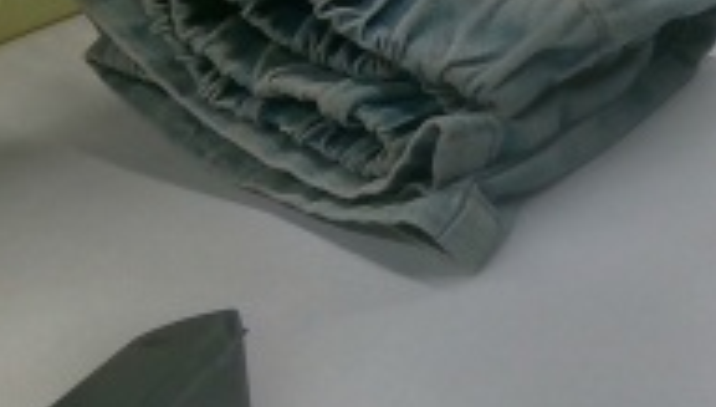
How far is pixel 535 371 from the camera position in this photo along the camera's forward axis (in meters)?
0.188

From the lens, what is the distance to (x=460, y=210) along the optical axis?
0.724ft

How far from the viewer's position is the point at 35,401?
0.213m

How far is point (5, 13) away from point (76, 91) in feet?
0.272

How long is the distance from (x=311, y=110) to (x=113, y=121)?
0.363 ft

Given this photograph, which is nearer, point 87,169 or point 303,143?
point 303,143

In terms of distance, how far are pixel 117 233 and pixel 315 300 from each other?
0.259ft

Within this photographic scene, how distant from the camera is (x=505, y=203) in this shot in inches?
9.72

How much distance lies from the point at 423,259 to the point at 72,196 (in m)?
0.130

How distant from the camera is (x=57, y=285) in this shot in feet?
0.832

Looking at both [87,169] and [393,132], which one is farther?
[87,169]

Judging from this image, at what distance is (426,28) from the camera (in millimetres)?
246

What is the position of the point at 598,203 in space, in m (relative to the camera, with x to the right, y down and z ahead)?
(0.073, 0.000, 0.239)

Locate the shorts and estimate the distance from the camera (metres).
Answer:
(382, 54), 0.248 metres

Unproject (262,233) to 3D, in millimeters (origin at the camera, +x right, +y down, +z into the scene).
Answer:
(-28, 10, 257)

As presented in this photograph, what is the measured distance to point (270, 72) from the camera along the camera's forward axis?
26.8cm

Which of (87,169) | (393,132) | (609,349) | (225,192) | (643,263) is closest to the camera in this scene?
(609,349)

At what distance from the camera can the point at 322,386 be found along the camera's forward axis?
198 millimetres
